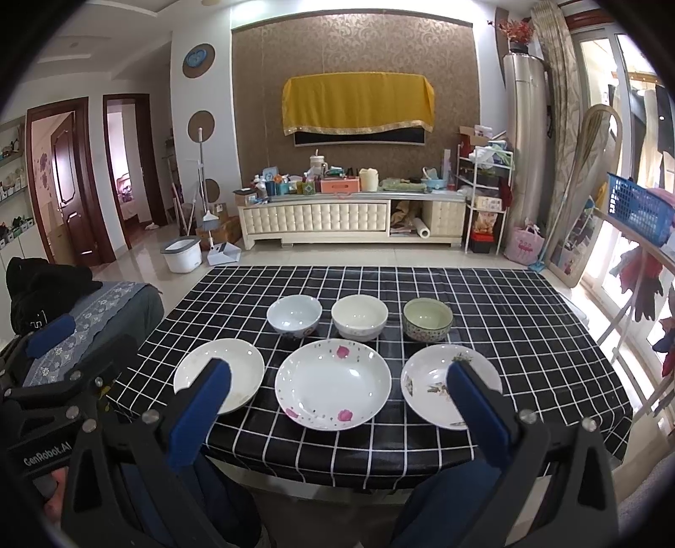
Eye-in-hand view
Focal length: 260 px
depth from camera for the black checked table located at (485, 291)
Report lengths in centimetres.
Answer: 64.0 cm
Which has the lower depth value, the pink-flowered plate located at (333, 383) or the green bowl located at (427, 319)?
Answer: the pink-flowered plate
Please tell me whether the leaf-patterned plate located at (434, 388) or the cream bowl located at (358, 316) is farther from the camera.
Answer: the cream bowl
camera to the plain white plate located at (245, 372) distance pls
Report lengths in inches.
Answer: 17.1 in
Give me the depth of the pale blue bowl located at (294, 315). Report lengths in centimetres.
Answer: 55.1 cm
